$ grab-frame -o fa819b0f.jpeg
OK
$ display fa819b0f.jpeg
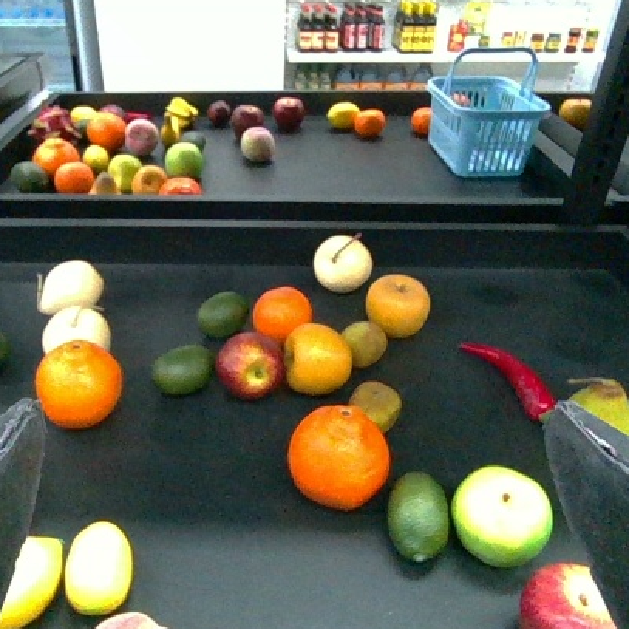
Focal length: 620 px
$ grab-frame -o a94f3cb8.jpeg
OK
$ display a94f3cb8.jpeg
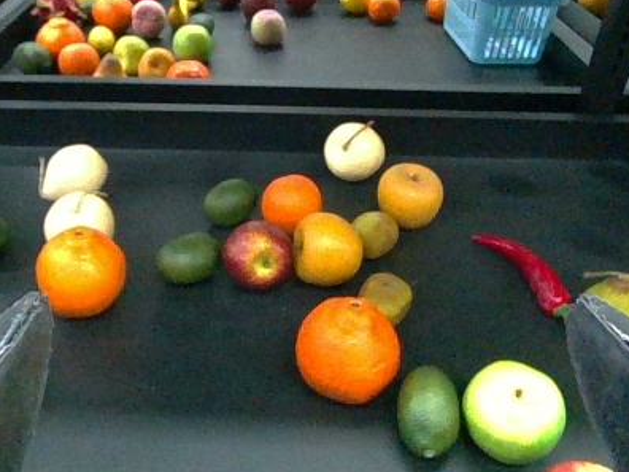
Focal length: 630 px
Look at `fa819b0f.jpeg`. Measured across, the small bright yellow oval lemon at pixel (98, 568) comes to 55 millimeters.
